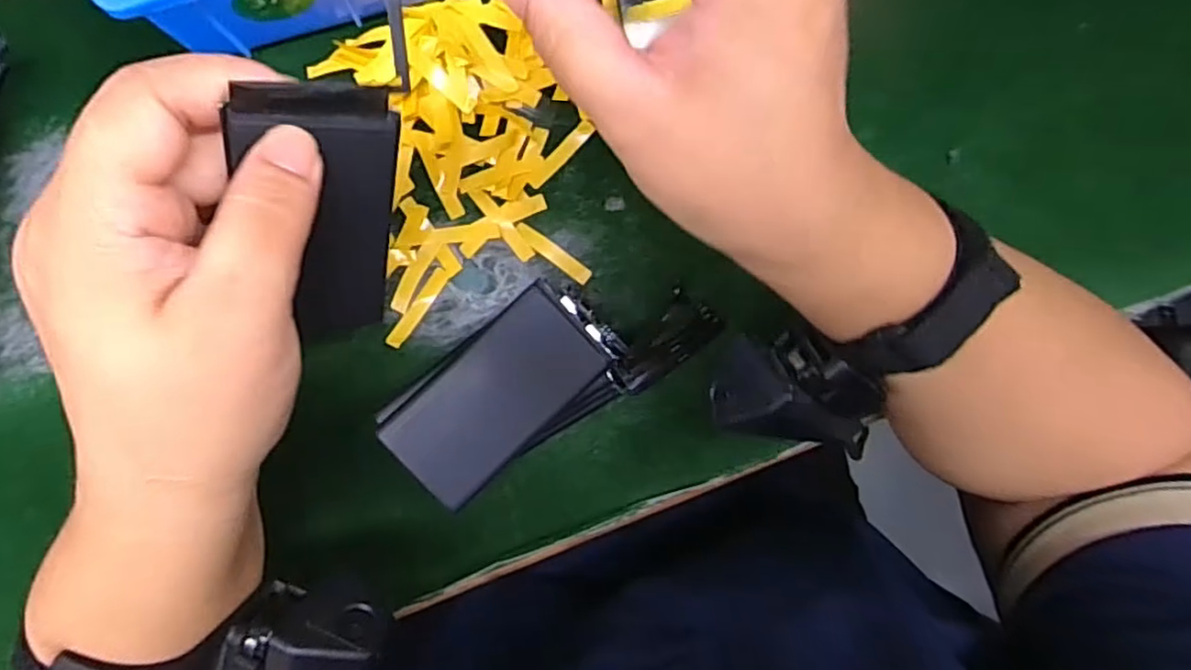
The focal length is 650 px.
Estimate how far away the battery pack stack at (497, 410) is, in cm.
26.3
